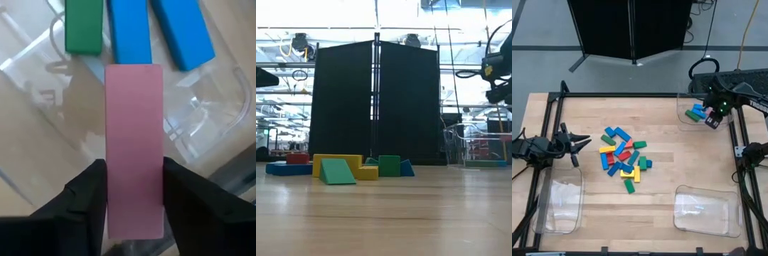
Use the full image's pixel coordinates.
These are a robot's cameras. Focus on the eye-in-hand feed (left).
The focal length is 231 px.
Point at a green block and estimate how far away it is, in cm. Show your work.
Position in the image: (84, 25)
Edge pixels: (64, 28), (101, 28)
Size in the image = 101 - 64 = 37 px
True size: about 2.4 cm
Distance = focal length * true size / size in the image = 231 * 2.4 / 37 = 15.0 cm
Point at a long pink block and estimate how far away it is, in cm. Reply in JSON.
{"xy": [134, 149], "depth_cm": 9.4}
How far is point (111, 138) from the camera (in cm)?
9.5
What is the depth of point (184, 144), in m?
0.196
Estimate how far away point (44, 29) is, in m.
0.162
